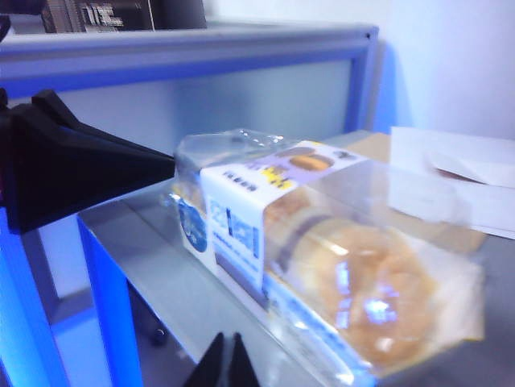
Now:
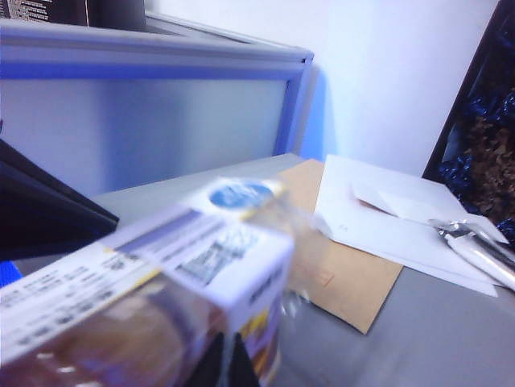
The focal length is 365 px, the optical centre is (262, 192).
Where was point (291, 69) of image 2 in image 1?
[356, 46]
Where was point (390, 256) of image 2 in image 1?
[477, 224]
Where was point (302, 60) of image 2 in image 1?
[367, 36]
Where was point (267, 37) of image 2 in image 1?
[328, 18]
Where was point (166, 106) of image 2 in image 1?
[232, 97]
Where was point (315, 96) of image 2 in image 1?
[384, 71]
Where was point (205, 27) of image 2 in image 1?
[265, 19]
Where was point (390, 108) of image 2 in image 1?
[470, 73]
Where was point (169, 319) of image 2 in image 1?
moved
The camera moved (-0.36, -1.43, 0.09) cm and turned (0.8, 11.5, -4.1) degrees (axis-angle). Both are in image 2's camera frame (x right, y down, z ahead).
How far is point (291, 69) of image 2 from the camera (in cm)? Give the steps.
Match in image 1: (356, 46)
Lens distortion: small
With the camera's turn undone = (356, 46) rotated by (-0.8, -11.5, 4.1) degrees = (290, 61)
Disparity in y = 61 − 69 = -8 px, too small to triangulate
Depth ≈ 63.6 cm
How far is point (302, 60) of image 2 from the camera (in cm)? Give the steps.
Match in image 1: (367, 36)
Lens distortion: small
With the camera's turn undone = (367, 36) rotated by (-0.8, -11.5, 4.1) degrees = (301, 53)
Disparity in y = 53 − 60 = -7 px, too small to triangulate
Depth ≈ 65.3 cm
